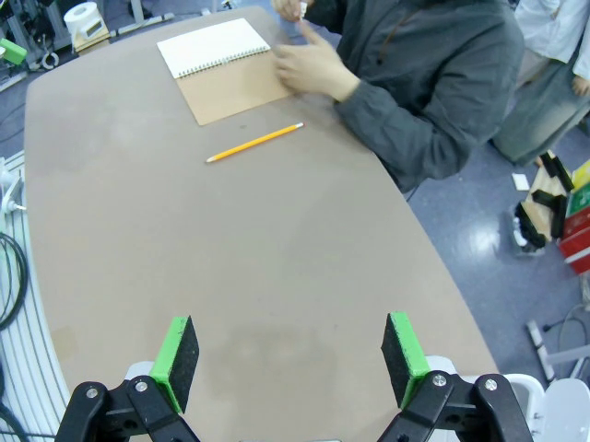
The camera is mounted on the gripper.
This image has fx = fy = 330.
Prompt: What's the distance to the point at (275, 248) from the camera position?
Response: The point at (275, 248) lies at roughly 18.6 inches from the camera.

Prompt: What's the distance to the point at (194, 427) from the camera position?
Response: The point at (194, 427) lies at roughly 14.5 inches from the camera.

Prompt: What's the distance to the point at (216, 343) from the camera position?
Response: The point at (216, 343) lies at roughly 16.2 inches from the camera.

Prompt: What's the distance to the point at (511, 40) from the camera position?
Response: The point at (511, 40) lies at roughly 15.5 inches from the camera.

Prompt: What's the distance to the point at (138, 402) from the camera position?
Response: The point at (138, 402) lies at roughly 3.2 inches from the camera.

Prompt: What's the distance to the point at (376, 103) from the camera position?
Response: The point at (376, 103) lies at roughly 19.8 inches from the camera.

